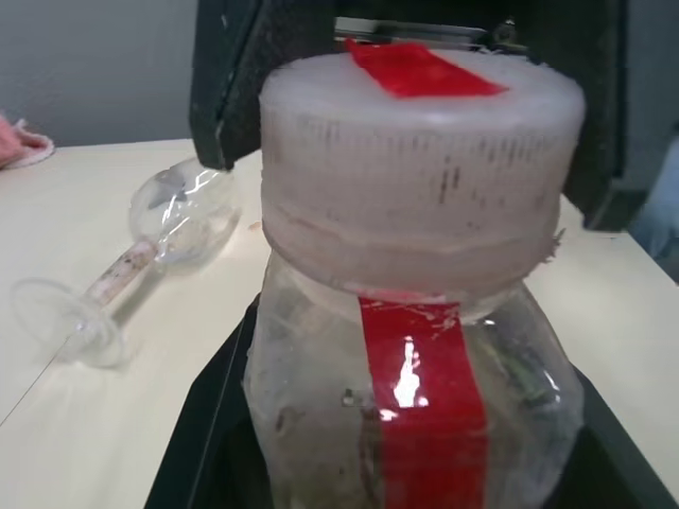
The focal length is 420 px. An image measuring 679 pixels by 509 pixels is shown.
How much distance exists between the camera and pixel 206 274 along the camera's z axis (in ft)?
1.054

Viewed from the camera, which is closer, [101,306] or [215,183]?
[101,306]

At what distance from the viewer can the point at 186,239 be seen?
30.7cm

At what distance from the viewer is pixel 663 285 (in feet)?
0.907

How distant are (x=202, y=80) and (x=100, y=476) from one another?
21.3 centimetres

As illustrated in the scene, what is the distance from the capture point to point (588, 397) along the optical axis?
0.205 feet

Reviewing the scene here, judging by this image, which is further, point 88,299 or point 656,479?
point 88,299

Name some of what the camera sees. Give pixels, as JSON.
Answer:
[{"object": "wine glass", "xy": [128, 266]}, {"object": "bottle", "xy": [414, 351]}]

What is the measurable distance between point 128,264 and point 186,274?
0.058 meters

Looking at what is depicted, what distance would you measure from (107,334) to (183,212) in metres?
0.107

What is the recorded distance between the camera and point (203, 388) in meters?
0.064

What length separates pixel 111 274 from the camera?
25.8 cm

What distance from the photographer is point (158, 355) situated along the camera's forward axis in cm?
25.8

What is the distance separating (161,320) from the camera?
28.3 centimetres

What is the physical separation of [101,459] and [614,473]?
22.6cm

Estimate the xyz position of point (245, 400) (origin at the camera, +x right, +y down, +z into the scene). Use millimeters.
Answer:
(-14, 21, 61)

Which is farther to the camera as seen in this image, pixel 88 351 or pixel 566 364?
pixel 88 351

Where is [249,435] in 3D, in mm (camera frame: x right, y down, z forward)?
(-13, 25, 59)
